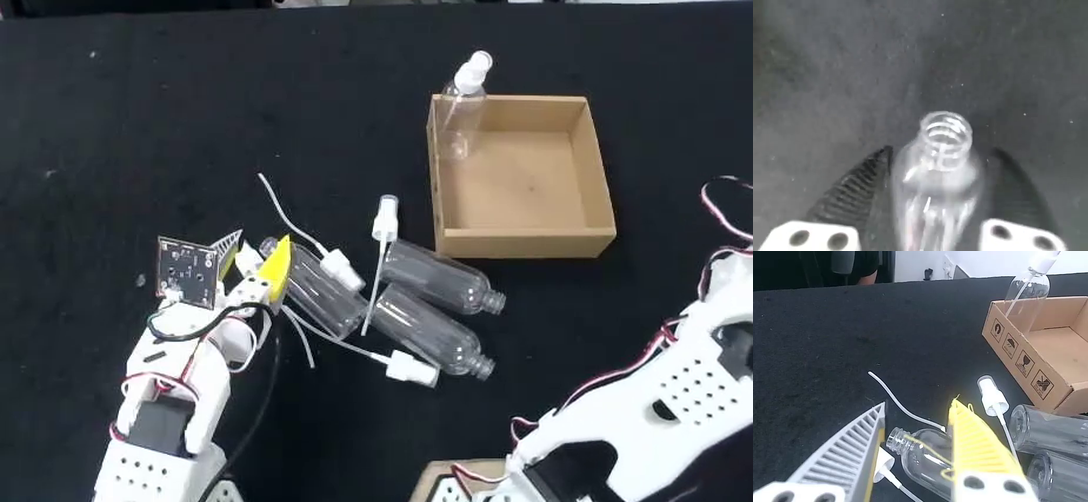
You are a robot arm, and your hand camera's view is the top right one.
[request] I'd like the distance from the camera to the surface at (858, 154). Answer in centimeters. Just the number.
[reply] 15.9
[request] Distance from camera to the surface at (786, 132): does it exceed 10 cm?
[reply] Yes.
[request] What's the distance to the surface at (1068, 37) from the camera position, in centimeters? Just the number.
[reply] 11.7
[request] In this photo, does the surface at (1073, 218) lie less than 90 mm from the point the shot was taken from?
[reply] No.
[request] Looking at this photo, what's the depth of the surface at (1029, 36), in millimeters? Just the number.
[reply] 118
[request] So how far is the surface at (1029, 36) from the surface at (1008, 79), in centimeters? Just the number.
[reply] 2.3
